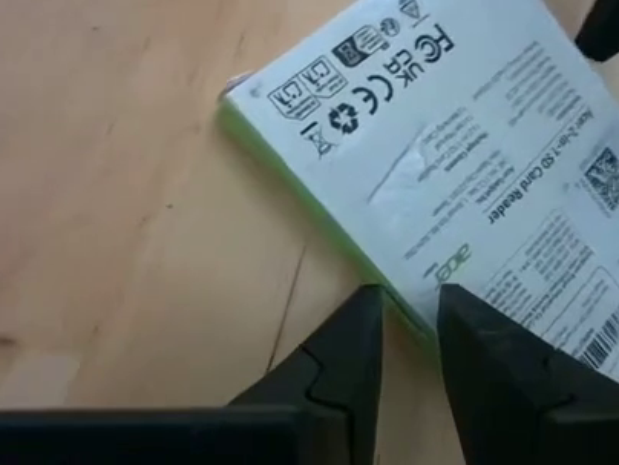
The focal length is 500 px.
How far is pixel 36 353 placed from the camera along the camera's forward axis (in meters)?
0.086

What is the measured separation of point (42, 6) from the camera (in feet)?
0.310

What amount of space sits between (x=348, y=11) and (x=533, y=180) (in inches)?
2.23

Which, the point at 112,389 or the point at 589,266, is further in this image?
the point at 589,266

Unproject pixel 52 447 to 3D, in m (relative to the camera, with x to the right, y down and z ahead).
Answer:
(-0.018, 0.015, 0.038)

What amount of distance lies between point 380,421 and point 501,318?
0.034 metres

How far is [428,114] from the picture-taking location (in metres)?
0.105

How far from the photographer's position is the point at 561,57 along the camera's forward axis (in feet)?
0.393

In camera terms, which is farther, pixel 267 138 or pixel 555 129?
pixel 555 129

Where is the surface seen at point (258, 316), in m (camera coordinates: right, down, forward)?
(-0.009, 0.016, 0.096)

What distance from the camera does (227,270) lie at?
95 millimetres

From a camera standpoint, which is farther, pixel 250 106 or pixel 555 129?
pixel 555 129

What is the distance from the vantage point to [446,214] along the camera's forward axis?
103 mm

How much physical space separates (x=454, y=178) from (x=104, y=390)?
0.077m

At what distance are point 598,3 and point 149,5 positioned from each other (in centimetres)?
12.0

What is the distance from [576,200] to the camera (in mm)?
114

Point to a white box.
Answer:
[484, 186]

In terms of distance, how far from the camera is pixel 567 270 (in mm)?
110
